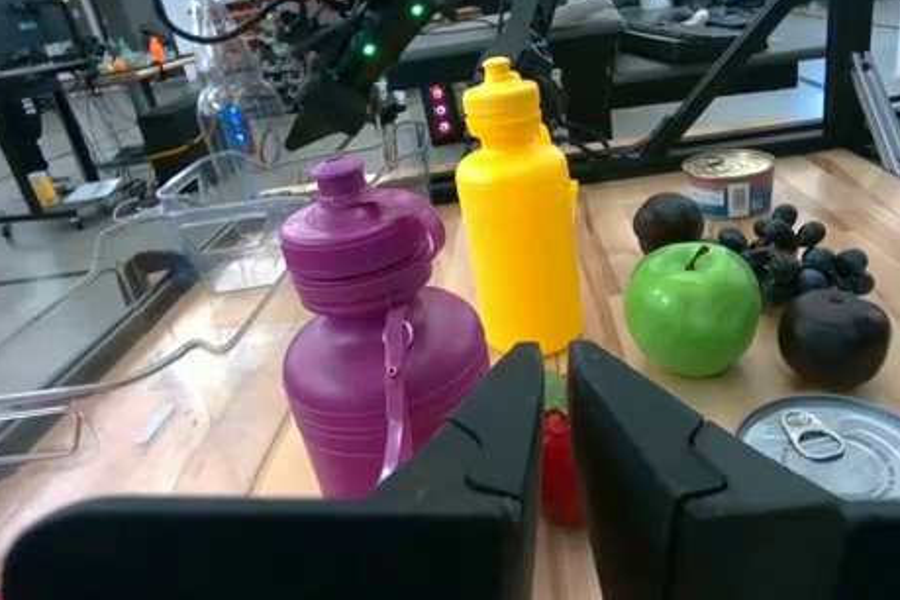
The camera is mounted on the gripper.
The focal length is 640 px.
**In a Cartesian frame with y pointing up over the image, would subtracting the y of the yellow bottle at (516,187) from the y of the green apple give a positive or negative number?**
negative

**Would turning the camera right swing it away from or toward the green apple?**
toward

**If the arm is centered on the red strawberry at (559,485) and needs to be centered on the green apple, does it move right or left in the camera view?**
right

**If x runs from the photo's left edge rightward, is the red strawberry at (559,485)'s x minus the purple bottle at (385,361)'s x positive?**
yes

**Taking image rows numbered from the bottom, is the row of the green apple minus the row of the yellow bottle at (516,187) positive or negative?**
negative

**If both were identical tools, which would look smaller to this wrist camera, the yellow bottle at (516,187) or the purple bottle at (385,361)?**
the yellow bottle

